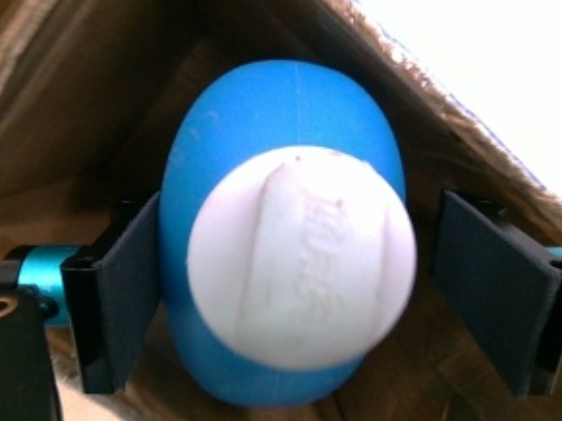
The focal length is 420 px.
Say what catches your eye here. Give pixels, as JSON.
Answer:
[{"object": "plain white cap", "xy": [302, 257]}, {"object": "bright blue bottle", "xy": [242, 130]}]

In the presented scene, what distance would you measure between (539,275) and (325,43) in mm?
61

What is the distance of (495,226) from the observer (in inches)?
3.22

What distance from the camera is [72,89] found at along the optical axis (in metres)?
0.12

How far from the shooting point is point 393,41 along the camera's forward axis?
3.25 inches

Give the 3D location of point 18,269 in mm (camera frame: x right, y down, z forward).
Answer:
(-46, 10, 72)

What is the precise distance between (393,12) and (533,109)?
0.10 metres

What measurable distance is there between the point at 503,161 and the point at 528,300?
30 mm

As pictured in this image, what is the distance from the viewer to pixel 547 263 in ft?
0.23

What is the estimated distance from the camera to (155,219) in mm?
89

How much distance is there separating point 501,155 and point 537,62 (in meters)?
0.21

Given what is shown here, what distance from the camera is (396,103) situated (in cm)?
8.4

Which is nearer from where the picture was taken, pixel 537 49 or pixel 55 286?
pixel 55 286

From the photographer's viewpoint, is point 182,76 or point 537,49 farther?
point 537,49

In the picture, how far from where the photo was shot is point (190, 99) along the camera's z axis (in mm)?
232

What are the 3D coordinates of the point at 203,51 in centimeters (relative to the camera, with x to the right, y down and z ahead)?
(-4.2, -8.7, 22.6)

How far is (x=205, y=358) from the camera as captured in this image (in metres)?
0.09

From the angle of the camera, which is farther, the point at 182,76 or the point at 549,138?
the point at 549,138
